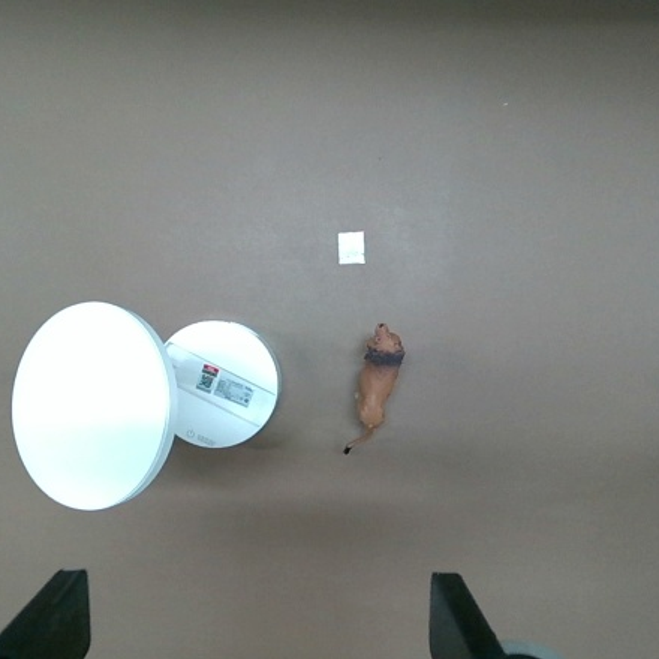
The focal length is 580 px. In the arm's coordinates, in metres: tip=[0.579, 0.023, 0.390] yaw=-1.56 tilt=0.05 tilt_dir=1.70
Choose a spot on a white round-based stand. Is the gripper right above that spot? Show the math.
White round-based stand: at (102, 397)
Going straight down, the gripper lands at: (308, 391)
Error right in the image ~ -0.104 m
Error up in the image ~ 0.032 m
Image right, in the arm's axes = (cos(yaw), sin(yaw)) = (cos(-1.56), sin(-1.56)) = (0.011, -1.000)
Image up, in the arm's axes = (-sin(yaw), cos(yaw)) = (1.000, 0.011)
Move = error right * image right + error up * image up = -0.104 * (0.011, -1.000) + 0.032 * (1.000, 0.011) = (0.031, 0.104) m
Target = tip + move = (0.579, 0.023) + (0.031, 0.104) = (0.610, 0.127) m
Distance to move = sqrt(0.031**2 + 0.104**2) = 0.109 m
Lined up (within 0.02 m)? 0.109 >= 0.02, so no
